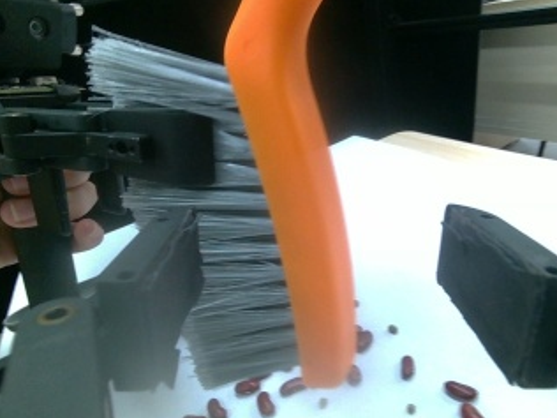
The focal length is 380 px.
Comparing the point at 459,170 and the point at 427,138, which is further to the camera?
the point at 427,138

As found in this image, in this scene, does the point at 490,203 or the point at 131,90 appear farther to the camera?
the point at 490,203

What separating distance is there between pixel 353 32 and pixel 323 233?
1.419 meters

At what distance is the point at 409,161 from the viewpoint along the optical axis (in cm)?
48.2

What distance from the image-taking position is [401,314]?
263mm

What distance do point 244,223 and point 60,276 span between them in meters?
0.125

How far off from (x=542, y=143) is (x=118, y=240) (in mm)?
1771

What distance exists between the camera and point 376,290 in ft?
0.955

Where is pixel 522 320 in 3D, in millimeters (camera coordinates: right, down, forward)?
(44, 20, 67)

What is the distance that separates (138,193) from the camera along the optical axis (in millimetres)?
132

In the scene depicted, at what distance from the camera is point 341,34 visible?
4.326ft

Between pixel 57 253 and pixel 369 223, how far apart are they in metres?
0.271

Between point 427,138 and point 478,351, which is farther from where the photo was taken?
point 427,138

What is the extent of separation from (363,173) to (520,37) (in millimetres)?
1178

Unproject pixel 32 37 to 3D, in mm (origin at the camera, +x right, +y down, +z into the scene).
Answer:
(-112, -78, 175)

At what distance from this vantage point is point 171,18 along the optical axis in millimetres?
1063

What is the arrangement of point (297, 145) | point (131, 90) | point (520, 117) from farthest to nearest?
point (520, 117) > point (131, 90) > point (297, 145)

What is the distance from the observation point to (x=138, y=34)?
1.038 m

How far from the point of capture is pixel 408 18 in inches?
49.03

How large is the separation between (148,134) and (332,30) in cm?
134.4

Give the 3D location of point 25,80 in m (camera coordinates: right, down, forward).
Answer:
(-0.118, -0.060, 0.180)

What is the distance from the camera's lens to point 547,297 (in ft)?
0.210

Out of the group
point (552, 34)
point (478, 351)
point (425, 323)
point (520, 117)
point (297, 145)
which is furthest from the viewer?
point (520, 117)
